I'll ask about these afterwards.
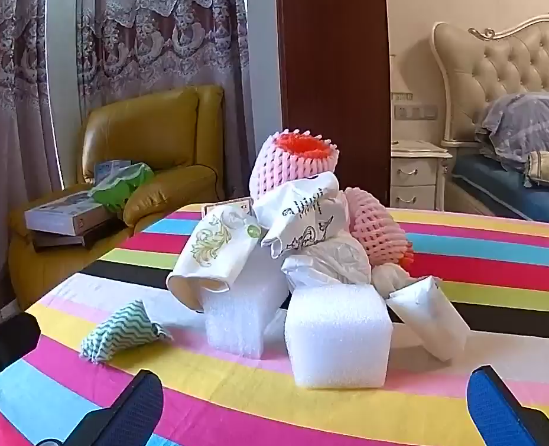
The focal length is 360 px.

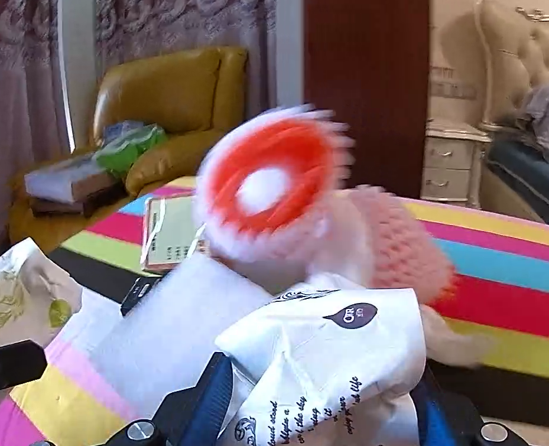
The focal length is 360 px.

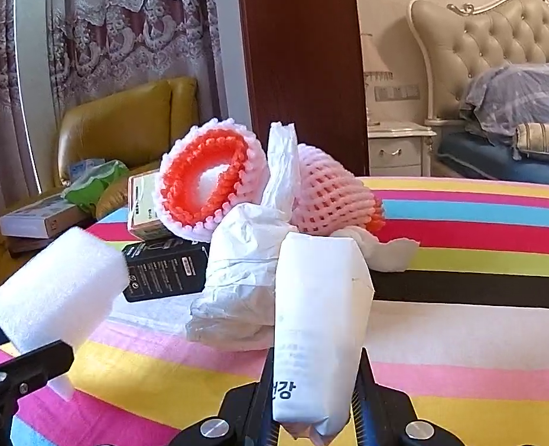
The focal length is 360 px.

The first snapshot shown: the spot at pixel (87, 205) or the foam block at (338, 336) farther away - the spot at pixel (87, 205)
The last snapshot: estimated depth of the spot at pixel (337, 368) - 9.2 centimetres
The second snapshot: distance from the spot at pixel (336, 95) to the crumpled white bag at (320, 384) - 73.0 centimetres
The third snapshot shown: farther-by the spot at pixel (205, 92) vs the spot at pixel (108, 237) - 132.0 centimetres
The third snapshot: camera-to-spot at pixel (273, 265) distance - 19.3 centimetres
